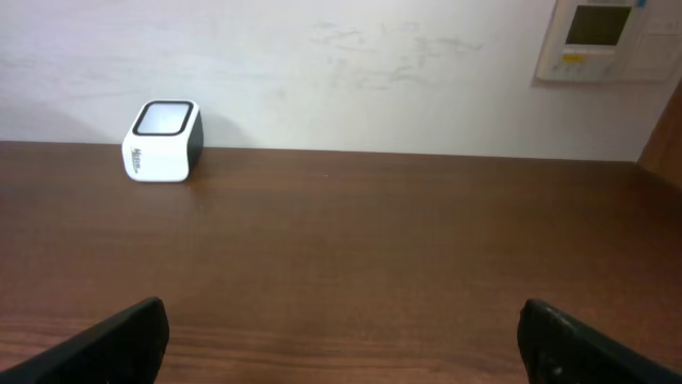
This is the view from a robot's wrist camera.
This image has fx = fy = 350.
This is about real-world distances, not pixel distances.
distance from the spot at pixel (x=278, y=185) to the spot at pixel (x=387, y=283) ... 24.0cm.
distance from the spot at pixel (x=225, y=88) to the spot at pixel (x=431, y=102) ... 35.1cm.
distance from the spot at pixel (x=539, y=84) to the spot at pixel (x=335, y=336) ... 54.4cm.
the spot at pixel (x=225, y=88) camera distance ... 58.0cm.
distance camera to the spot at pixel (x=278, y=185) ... 51.4cm.
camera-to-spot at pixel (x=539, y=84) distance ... 58.2cm.
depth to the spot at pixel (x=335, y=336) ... 28.7cm.
